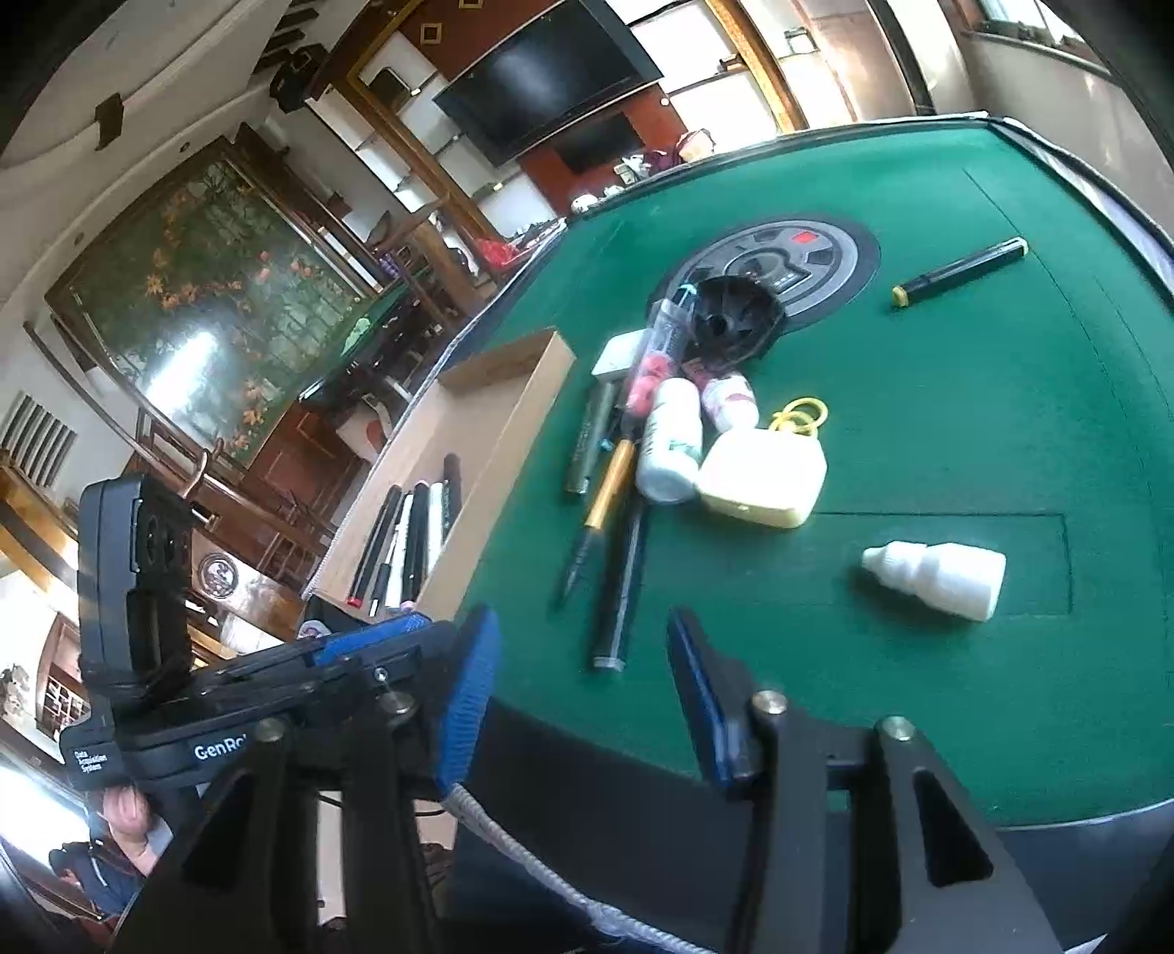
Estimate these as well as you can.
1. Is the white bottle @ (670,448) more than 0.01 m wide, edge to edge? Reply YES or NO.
YES
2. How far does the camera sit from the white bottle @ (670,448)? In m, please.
0.221
